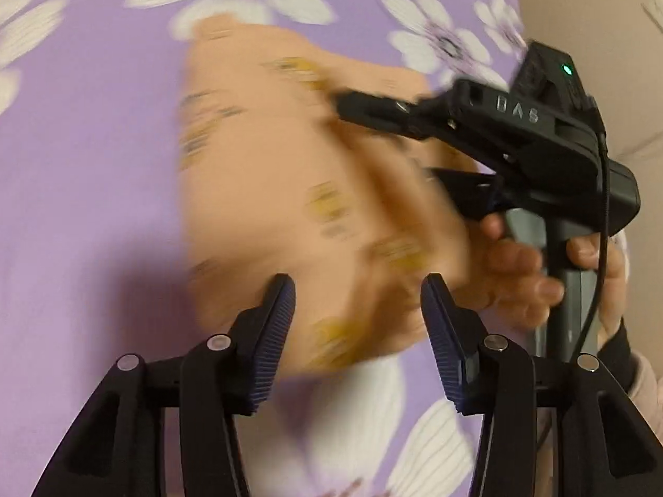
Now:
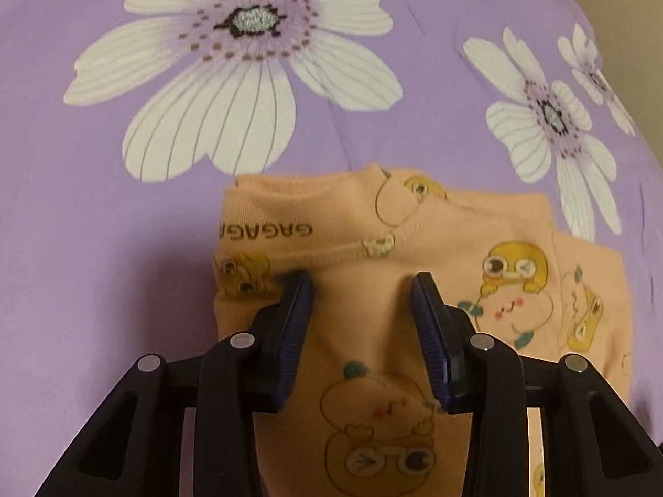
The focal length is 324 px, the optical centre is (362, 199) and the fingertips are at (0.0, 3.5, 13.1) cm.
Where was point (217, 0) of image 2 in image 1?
out of view
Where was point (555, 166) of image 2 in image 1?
[443, 71]
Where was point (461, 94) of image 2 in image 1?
[374, 25]
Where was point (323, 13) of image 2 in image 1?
out of view
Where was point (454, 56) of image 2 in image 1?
[374, 3]
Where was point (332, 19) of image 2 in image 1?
out of view
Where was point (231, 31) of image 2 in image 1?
out of view
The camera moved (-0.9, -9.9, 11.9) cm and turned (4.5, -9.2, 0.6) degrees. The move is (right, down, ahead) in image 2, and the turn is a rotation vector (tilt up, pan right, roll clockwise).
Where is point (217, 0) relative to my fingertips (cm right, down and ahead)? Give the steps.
Same point in image 1: out of view, so can't triangulate
Depth ≈ 19.7 cm
Right of the camera ≈ -11.1 cm
Down from the camera ≈ -15.3 cm
Offset = (right, down, depth) − fingertips = (-11.1, -15.3, 19.7) − (0.0, 3.5, 13.1) = (-11.1, -18.8, 6.6) cm
Would closing now pinch that exact spot? no
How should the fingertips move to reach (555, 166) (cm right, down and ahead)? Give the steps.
Same point in image 1: (443, 71)
Lens distortion: too large to triangulate
Depth ≈ 23.4 cm
Right of the camera ≈ 16.0 cm
Down from the camera ≈ -2.7 cm
Offset = (right, down, depth) − fingertips = (16.0, -2.7, 23.4) − (0.0, 3.5, 13.1) = (16.0, -6.2, 10.3) cm
Would closing now pinch that exact spot? no
